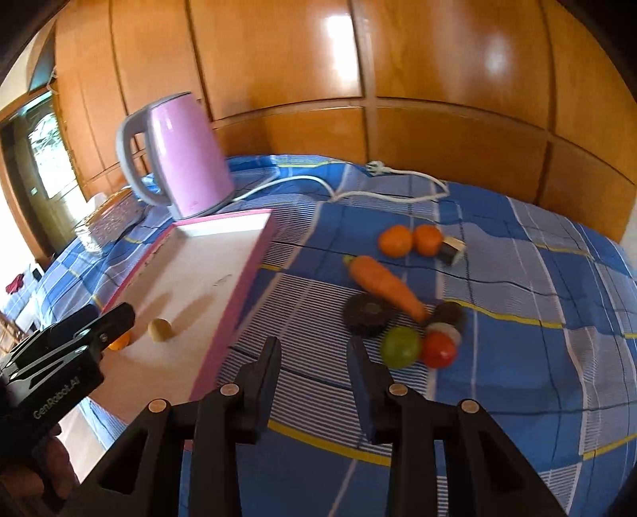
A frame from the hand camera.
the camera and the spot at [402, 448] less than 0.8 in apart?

nope

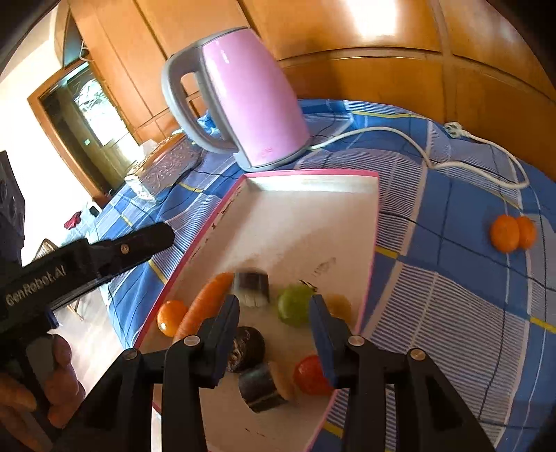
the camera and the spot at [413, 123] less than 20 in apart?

yep

